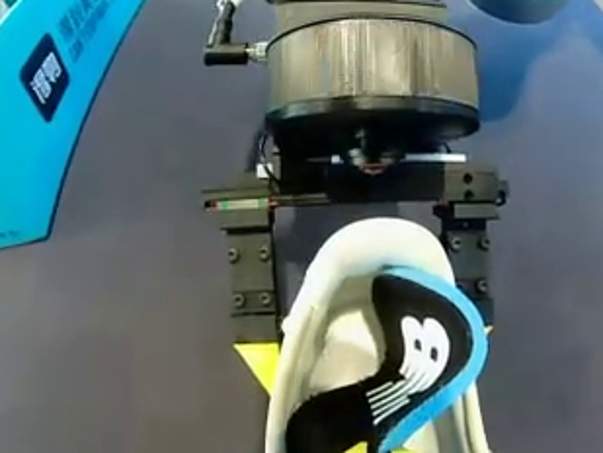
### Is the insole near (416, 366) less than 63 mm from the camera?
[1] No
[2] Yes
1

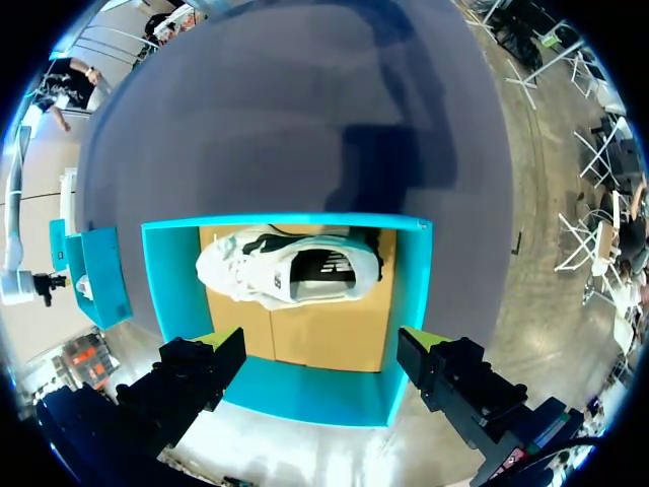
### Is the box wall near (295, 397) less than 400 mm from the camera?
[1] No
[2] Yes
2

